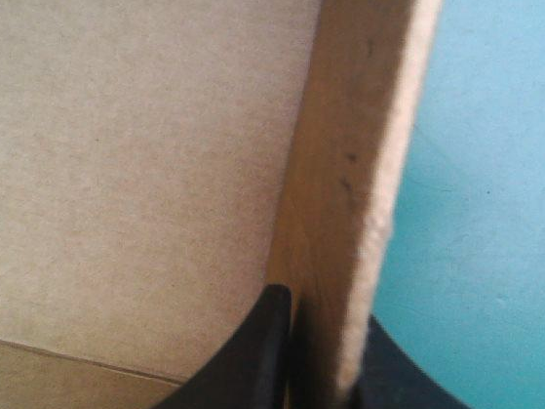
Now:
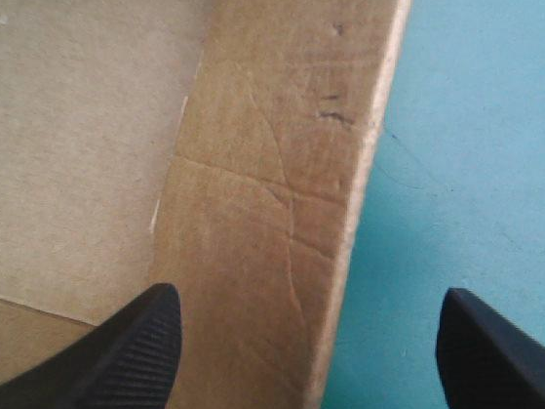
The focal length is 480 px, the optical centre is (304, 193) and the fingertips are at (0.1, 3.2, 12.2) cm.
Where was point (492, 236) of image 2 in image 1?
[537, 247]
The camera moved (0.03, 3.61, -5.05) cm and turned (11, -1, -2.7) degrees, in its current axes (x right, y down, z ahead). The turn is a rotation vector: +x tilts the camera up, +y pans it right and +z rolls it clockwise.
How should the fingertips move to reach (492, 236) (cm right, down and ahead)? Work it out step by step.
Match in image 1: (537, 247)
Lens distortion: small
Without the rotation = (537, 247) rotated by (-11, 1, 2.7) degrees = (553, 356)
Parallax in y = 356 - 236 = 120 px
Pixels from centre = 356 - 193 = 163 px
Depth = (focal length · move down - pixels from centre · move ahead) / parallax = (480 · 3.61 - 163 · (-5.05)) / 120 = (1732.8 - (-823.15)) / 120 = 2555.95 / 120 = 21.3 cm
Right of the camera = (x - centre x) · depth / focal length = (492 - 304) · 21.3 / 480 = 8.3 cm
Down from the camera = (y - centre y) · depth / focal length = (236 - 193) · 21.3 / 480 = 1.9 cm
From the fingertips = (right, down, depth) - fingertips = (8.3, 1.9, 21.3) - (0.1, 3.2, 12.2) = (8.2, -1.3, 9.1) cm
Between the fingers? no
